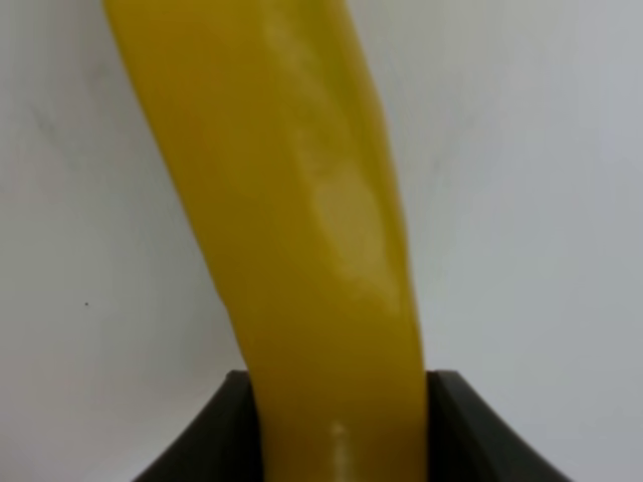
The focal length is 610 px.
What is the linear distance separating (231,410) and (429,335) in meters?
0.090

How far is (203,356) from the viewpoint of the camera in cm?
17.3

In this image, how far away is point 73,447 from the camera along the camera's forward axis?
0.181 meters

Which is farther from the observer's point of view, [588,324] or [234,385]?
[588,324]

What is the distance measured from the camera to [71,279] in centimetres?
15.9

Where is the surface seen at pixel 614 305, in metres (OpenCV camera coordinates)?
(0.085, 0.020, 0.179)

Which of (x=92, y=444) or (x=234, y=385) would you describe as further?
(x=92, y=444)

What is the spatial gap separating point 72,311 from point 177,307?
2.7 centimetres

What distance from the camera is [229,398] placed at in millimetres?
104

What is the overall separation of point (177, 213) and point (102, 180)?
0.019 m

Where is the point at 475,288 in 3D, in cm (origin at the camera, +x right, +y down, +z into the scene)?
(4.3, 1.5, 17.2)

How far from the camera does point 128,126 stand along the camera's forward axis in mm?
143

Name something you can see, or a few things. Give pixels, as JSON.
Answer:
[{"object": "banana", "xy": [322, 251]}]

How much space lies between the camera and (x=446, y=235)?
0.539ft

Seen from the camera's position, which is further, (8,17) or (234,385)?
(8,17)

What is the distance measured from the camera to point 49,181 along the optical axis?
14.7 cm

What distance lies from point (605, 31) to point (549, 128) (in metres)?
0.025

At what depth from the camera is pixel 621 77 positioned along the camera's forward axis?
0.494 feet
